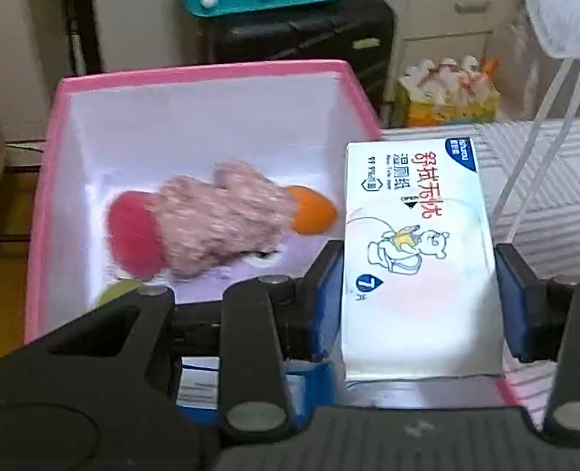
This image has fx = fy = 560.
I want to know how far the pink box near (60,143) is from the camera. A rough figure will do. 0.33 m.
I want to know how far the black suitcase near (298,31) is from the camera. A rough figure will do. 0.90 m.
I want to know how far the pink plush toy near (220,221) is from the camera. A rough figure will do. 0.32 m.
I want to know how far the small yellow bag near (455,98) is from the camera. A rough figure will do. 1.28 m.
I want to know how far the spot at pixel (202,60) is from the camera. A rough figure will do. 0.97 m.
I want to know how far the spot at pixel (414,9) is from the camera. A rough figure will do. 1.19 m.
